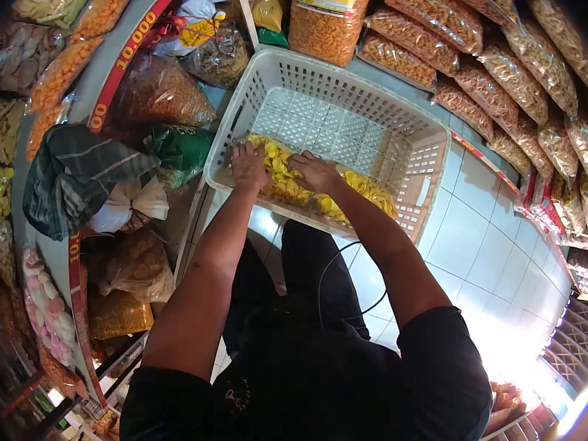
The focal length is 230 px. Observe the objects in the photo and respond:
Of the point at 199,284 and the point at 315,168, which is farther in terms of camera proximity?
the point at 315,168

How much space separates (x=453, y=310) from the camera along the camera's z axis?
235 mm

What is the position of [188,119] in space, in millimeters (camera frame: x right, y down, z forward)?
(-285, -273, 522)

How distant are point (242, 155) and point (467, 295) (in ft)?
3.85

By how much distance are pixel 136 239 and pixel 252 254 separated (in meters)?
0.39

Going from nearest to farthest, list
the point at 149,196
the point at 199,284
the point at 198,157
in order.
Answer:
the point at 199,284 → the point at 149,196 → the point at 198,157

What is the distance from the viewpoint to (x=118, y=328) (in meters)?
0.51

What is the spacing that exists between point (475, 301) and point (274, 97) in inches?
52.05

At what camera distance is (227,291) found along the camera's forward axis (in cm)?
30.9

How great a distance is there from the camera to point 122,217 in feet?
1.32

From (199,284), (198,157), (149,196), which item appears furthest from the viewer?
(198,157)

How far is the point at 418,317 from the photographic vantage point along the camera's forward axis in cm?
25.1

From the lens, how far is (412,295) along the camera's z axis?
10.52 inches

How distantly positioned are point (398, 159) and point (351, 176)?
24.6cm

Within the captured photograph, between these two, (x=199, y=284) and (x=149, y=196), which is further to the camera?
(x=149, y=196)

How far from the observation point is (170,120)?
1.539ft

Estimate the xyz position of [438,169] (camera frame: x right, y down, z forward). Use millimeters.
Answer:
(404, -139, 525)

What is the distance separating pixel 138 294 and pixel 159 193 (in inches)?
12.89

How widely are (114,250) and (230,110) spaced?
50.8 centimetres

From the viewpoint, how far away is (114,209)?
1.221 ft

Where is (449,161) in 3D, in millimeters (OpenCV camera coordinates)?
(654, -241, 757)

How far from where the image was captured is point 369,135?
72.5 cm
